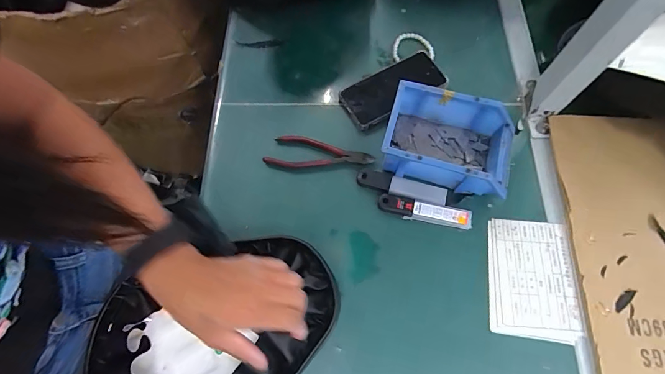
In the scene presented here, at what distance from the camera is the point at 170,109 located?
2.815 ft

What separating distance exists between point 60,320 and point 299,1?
57.8 cm

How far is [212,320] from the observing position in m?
0.30

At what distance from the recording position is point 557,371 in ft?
1.39

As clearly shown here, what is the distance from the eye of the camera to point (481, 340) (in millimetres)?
440

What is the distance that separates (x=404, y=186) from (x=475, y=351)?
0.23 metres

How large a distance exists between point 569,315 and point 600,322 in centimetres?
3.5

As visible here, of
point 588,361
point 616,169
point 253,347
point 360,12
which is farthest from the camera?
point 360,12

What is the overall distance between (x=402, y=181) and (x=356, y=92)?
17.1 cm

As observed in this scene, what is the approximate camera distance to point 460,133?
535 millimetres

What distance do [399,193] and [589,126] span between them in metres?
0.31

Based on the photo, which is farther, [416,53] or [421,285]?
[416,53]

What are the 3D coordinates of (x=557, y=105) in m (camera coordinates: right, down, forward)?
(0.336, -0.121, 0.523)

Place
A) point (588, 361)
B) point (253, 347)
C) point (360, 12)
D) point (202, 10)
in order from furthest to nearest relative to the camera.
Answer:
point (202, 10) > point (360, 12) > point (588, 361) > point (253, 347)

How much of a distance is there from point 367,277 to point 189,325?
24.0cm

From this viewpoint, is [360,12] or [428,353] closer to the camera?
[428,353]

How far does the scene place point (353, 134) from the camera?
1.786ft

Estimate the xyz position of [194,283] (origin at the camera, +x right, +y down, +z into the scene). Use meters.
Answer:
(-0.119, 0.083, 0.302)

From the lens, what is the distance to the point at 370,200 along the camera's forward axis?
50.4 cm

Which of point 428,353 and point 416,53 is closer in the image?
point 428,353

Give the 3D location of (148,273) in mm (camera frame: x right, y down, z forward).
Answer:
(-156, 73, 296)

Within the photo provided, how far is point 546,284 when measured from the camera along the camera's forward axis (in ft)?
1.52

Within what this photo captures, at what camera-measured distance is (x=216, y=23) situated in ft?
2.37
